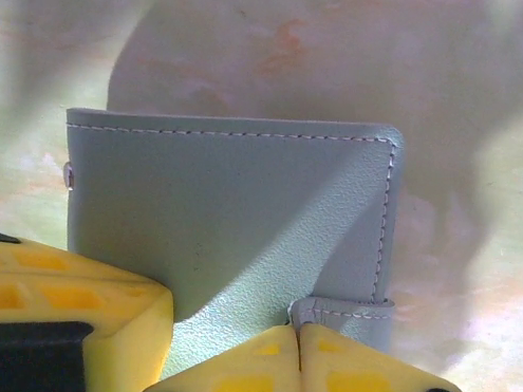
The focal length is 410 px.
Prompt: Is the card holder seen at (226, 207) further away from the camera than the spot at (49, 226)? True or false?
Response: False.

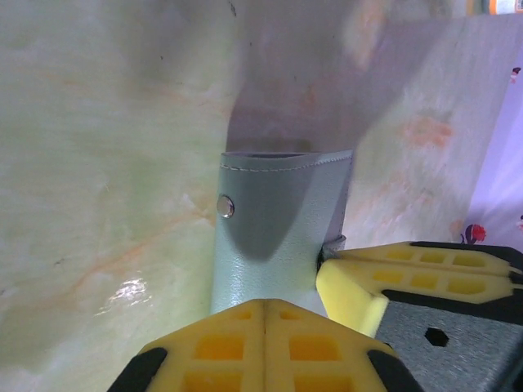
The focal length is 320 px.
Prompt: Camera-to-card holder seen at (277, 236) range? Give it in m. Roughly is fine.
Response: 0.11

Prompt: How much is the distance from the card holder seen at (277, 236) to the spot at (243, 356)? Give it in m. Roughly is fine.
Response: 0.05

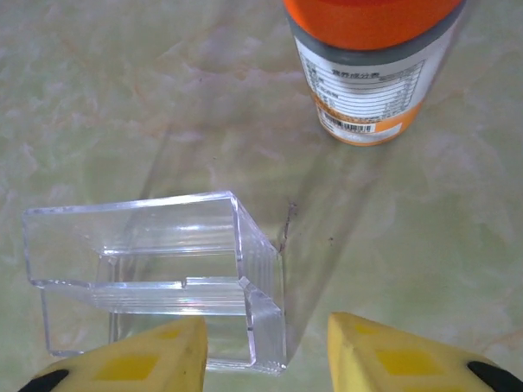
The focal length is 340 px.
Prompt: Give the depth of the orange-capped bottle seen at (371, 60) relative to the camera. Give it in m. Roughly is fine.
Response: 0.09

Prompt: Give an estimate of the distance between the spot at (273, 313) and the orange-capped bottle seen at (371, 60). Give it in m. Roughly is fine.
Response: 0.11

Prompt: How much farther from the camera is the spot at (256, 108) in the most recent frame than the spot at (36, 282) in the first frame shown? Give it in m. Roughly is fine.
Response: 0.12

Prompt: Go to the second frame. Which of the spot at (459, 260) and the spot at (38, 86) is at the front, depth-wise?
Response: spot at (38, 86)

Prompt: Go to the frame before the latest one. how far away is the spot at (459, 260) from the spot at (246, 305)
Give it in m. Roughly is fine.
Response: 0.09

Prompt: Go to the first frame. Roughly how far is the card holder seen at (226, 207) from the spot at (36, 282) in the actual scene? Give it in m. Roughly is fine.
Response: 0.04

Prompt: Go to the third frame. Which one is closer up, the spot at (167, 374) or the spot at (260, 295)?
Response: spot at (167, 374)

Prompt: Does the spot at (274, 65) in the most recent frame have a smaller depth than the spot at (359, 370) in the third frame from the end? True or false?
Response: False.

